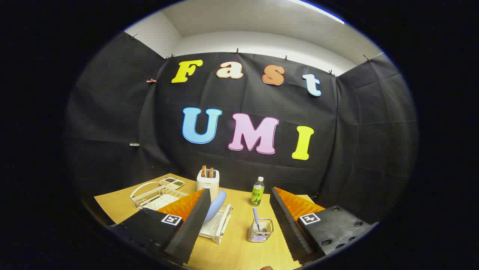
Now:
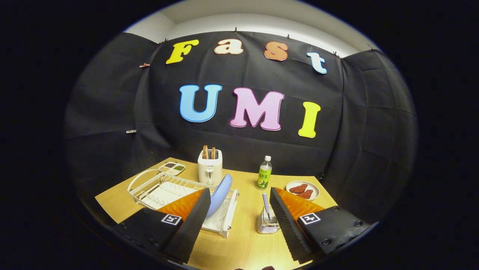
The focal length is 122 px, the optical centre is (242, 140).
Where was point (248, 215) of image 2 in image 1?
[240, 226]
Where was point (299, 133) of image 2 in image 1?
[293, 156]
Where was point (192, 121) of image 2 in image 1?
[193, 142]
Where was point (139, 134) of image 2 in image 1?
[142, 149]
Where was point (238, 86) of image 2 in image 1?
[237, 111]
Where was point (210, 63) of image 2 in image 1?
[213, 86]
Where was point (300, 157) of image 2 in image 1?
[293, 178]
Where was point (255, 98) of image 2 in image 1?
[252, 123]
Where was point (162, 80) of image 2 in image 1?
[167, 98]
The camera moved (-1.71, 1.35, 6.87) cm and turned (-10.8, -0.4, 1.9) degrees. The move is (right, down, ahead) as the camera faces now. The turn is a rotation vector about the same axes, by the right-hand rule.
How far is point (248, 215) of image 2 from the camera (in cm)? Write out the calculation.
In image 1: (240, 226)
Lens distortion: too large to triangulate
Depth ≈ 39.8 cm
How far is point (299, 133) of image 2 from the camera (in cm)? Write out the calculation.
In image 1: (293, 156)
Lens distortion: small
Corrected for the turn = (293, 156) rotated by (10.8, 0.4, -1.9) degrees = (294, 131)
Parallax in x = 294 − 299 = -5 px, too small to triangulate
Depth ≈ 81.3 cm
